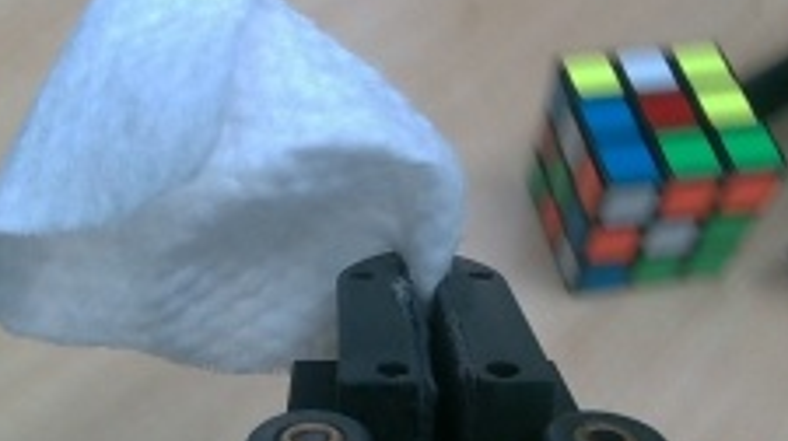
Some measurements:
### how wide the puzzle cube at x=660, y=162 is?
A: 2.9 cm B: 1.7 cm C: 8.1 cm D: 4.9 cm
C

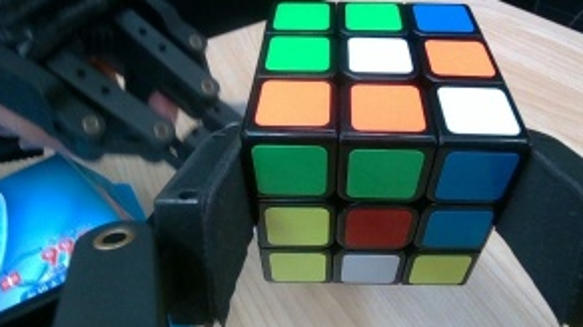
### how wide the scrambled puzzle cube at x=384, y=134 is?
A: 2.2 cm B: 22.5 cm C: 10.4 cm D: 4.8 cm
D

